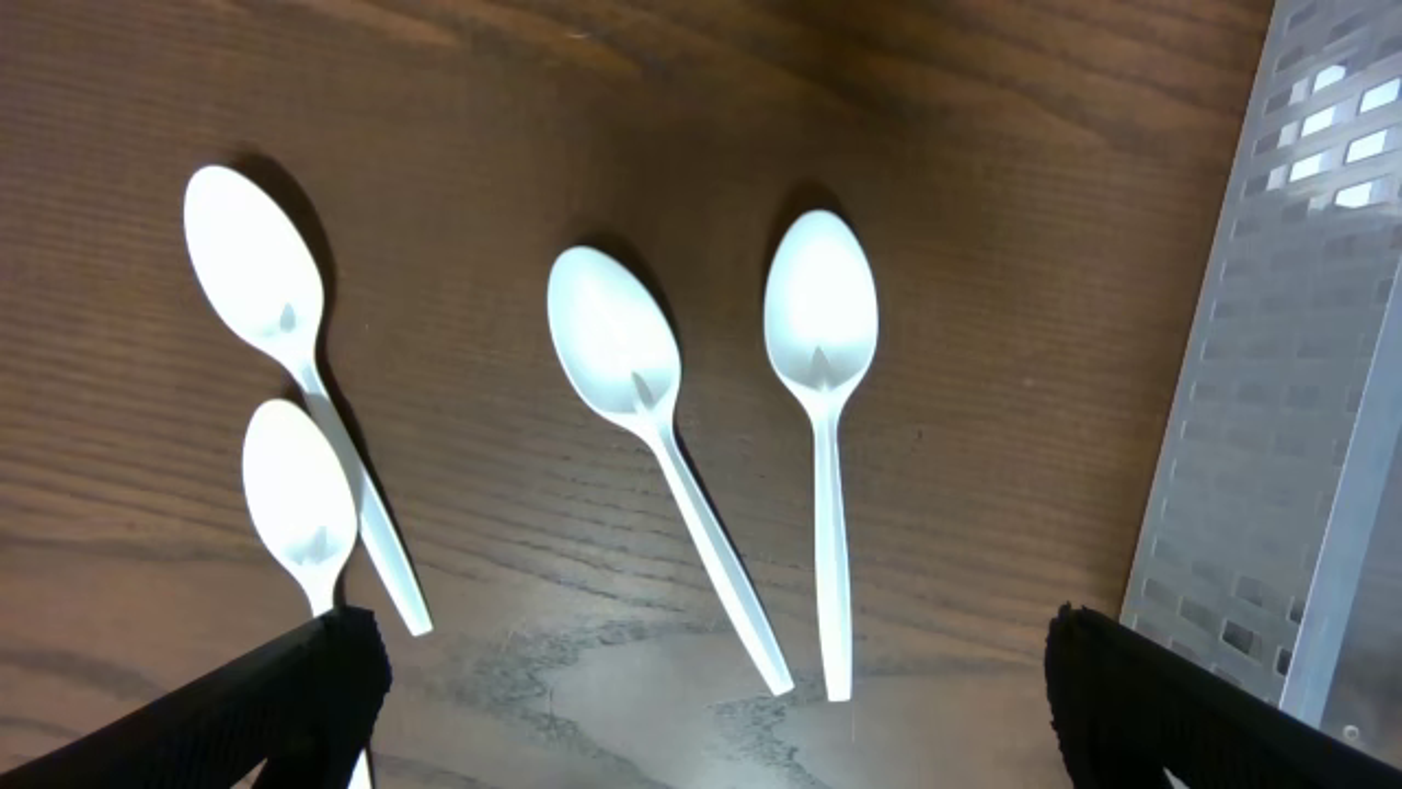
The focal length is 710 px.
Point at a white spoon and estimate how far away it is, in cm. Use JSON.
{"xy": [294, 478], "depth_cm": 23.6}
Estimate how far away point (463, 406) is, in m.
0.245
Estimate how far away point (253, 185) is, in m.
0.226
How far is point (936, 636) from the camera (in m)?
0.250
